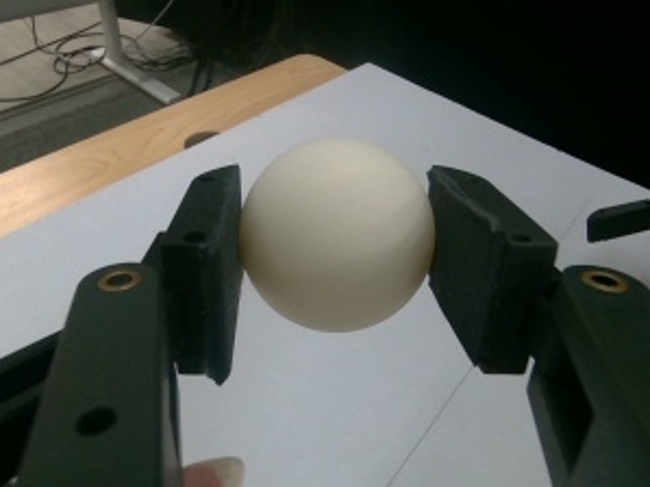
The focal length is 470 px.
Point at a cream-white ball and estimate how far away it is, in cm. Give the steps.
Position in the image: (338, 235)
Edge pixels: (336, 140), (336, 331)
Size in pixels = 331 - 140 = 191 px
Actual size ≈ 4.4 cm
Depth = focal length * actual size / size in pixels = 470 * 4.4 / 191 = 10.8 cm
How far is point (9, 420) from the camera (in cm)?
6.6
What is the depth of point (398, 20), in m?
1.33
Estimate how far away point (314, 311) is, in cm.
10.6
